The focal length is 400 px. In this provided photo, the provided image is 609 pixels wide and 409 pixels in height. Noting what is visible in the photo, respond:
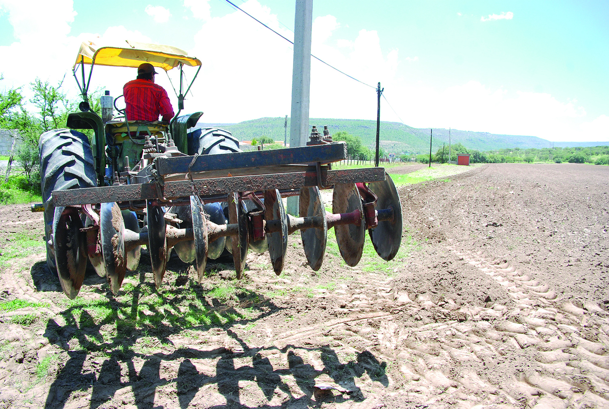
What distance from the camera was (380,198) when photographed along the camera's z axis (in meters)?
3.24

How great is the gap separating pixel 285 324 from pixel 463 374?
1.49 metres

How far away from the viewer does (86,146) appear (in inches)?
153

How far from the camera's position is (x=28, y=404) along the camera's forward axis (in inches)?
94.5

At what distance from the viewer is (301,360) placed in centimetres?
294

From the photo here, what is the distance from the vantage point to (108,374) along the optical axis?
2.74 m

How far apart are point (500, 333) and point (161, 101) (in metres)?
4.22

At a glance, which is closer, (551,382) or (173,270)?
(551,382)

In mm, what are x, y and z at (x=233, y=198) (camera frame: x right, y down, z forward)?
(-496, -43, 2816)

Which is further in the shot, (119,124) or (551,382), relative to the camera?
(119,124)

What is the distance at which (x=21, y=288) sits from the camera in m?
4.07

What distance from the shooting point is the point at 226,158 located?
2.45m

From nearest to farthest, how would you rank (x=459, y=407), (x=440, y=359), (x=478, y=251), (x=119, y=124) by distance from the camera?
1. (x=459, y=407)
2. (x=440, y=359)
3. (x=119, y=124)
4. (x=478, y=251)

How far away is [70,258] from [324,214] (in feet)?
5.58

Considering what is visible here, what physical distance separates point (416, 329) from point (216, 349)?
1.66m

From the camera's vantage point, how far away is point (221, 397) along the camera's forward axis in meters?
2.50

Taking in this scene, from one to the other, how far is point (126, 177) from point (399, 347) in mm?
2754

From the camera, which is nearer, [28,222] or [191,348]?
[191,348]

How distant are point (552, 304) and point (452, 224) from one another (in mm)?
4048

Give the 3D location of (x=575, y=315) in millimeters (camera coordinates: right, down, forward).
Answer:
(2423, 991, 3588)

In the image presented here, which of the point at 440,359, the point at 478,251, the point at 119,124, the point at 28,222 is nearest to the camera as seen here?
the point at 440,359

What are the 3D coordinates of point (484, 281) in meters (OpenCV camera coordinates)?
(1.97, 0.84, 4.39)

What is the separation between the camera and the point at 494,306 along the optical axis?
12.4 feet
